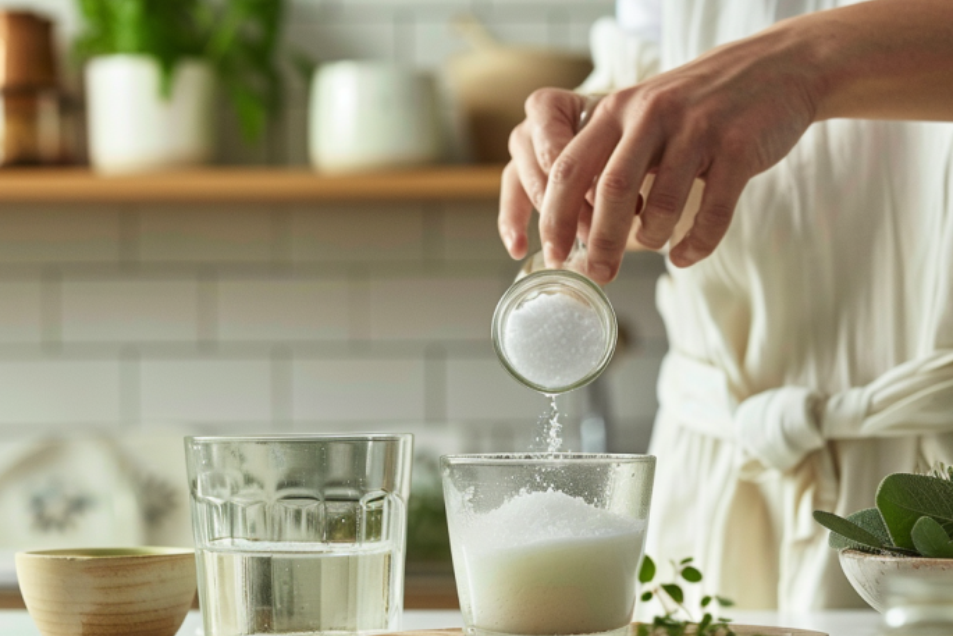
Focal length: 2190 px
Report the depth value at the small beige ceramic bowl at [109, 597]. Use a full sentence.
Answer:
The distance from the camera to the small beige ceramic bowl at [109, 597] is 89.7 cm.
What is the true 3D distance from the small beige ceramic bowl at [109, 597] to the glass of water at [298, 543]? Use a full sentence.
Answer:
Between the small beige ceramic bowl at [109, 597] and the glass of water at [298, 543], the distance is 8.9 cm.
